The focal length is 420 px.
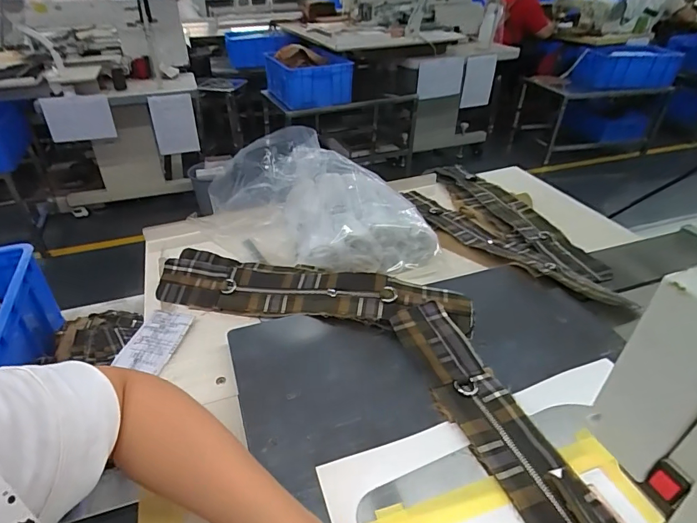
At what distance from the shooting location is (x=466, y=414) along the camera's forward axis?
43.7cm

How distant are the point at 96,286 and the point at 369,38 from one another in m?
1.86

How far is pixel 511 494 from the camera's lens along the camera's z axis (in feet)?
1.24

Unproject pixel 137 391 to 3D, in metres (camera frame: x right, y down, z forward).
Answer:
(-0.185, 0.114, 0.352)

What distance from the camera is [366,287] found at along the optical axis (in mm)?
564

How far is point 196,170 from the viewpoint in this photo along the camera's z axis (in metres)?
2.21

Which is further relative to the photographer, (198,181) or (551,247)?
(198,181)

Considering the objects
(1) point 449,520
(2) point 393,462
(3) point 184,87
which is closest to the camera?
(1) point 449,520

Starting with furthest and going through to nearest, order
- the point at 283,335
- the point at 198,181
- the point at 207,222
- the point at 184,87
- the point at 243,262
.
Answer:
the point at 198,181
the point at 184,87
the point at 207,222
the point at 243,262
the point at 283,335

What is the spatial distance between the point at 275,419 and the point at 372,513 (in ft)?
0.42

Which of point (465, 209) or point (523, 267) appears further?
point (465, 209)

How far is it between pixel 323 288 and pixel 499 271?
26.9 cm

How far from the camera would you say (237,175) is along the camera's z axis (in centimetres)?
71.8

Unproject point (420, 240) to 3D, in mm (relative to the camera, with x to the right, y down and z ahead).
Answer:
(108, -32, 658)

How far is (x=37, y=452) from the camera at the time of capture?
10.12 inches

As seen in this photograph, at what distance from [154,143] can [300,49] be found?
0.90m

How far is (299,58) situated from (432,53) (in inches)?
32.57

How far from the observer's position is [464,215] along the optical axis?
0.80 metres

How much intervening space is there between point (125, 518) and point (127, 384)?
0.40 m

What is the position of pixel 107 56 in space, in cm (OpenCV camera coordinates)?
(-116.8, -99.2, 193.1)

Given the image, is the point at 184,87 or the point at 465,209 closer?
the point at 465,209

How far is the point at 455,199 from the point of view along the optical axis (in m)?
0.85

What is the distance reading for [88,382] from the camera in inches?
12.66
